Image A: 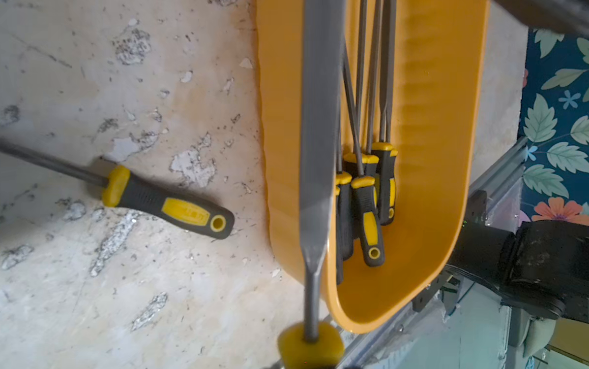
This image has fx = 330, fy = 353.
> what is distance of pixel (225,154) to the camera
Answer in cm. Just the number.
18.3
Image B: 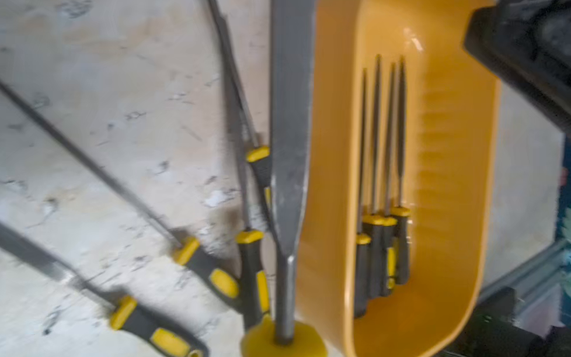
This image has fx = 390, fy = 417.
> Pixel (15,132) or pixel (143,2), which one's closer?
pixel (15,132)
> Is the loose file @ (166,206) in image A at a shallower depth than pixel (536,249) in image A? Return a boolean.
true
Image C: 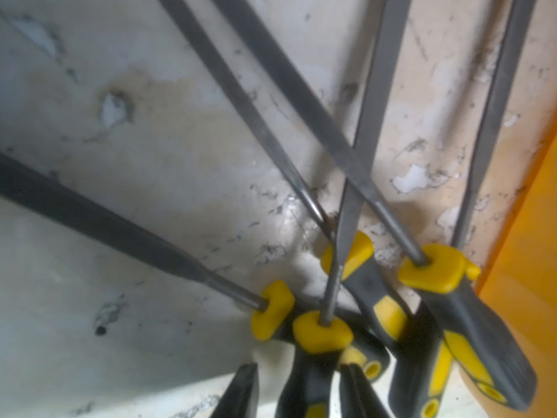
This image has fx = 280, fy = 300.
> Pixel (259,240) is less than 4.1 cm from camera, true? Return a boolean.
false
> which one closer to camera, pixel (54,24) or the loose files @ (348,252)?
pixel (54,24)
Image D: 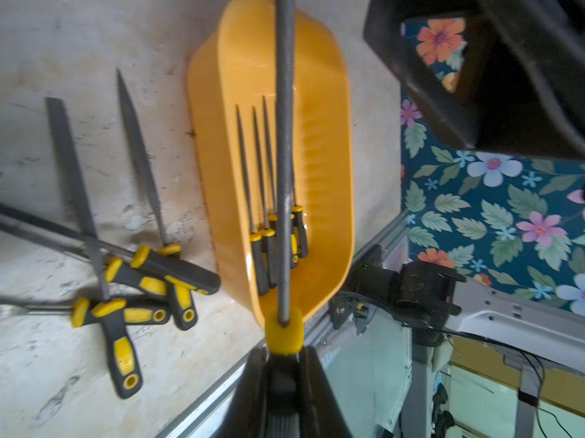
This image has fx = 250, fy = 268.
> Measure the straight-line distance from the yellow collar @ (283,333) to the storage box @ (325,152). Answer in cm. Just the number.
23.5
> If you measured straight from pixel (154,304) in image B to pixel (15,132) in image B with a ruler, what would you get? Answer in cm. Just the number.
10.6
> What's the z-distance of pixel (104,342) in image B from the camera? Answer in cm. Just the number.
20.4
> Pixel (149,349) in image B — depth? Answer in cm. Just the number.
21.9
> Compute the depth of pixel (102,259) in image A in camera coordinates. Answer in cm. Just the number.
15.2
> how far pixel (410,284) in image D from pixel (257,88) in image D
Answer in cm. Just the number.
32.6
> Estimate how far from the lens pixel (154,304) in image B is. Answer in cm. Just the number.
21.8
